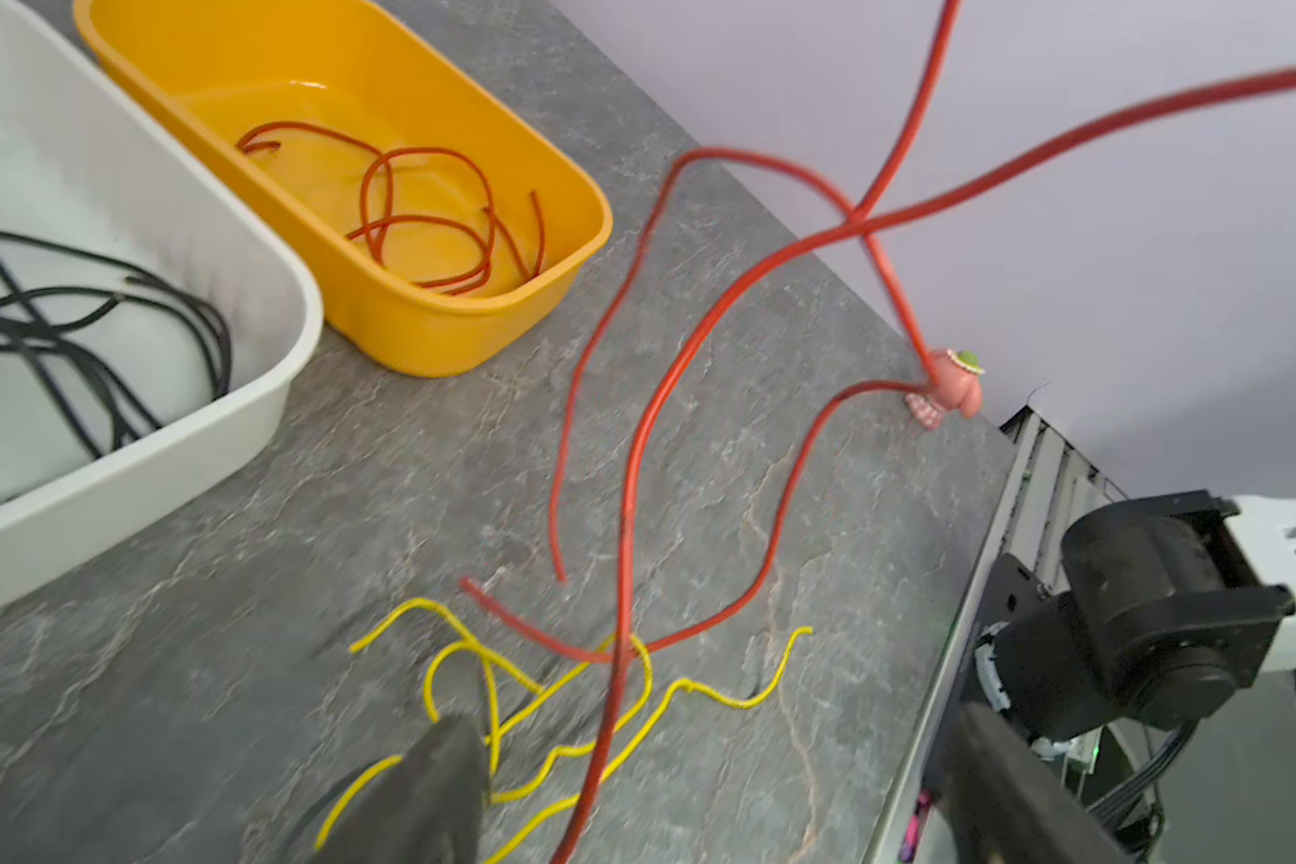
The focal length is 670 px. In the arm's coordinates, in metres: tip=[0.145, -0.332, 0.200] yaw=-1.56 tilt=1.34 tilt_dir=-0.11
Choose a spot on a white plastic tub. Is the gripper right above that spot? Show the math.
White plastic tub: pixel (82, 176)
Going straight down, the gripper lands: below the image
Gap right in the image ≈ -0.224 m
Gap up in the image ≈ 0.241 m
Image right, in the arm's axes = (cos(yaw), sin(yaw)) = (cos(-1.56), sin(-1.56)) = (0.011, -1.000)
Image up, in the arm's axes = (-sin(yaw), cos(yaw)) = (1.000, 0.011)
Move = gap right × image right + gap up × image up = -0.224 × (0.011, -1.000) + 0.241 × (1.000, 0.011) = (0.239, 0.227) m
Goal = tip + move = (0.145, -0.332) + (0.239, 0.227) = (0.384, -0.105) m
Distance to move = √(0.239² + 0.227²) = 0.330 m
Lined up (within 0.02 m)? 0.330 ≥ 0.02, so no
